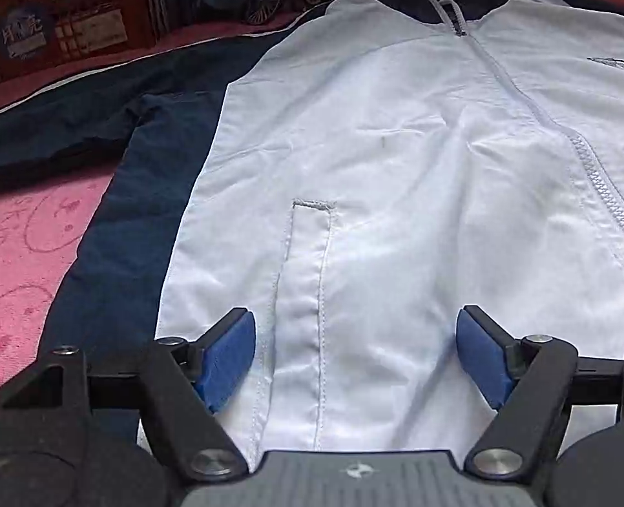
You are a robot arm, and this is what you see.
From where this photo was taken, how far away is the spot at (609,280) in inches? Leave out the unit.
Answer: 5.8
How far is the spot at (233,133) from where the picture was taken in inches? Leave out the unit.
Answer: 10.6
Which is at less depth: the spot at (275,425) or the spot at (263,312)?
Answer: spot at (275,425)
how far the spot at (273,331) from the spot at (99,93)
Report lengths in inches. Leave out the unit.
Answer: 11.0
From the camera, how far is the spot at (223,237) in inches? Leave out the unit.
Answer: 7.1
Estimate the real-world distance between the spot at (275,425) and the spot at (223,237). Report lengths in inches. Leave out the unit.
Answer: 3.1
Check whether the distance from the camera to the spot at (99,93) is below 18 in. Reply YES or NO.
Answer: YES
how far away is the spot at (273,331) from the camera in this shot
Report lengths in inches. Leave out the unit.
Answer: 5.9
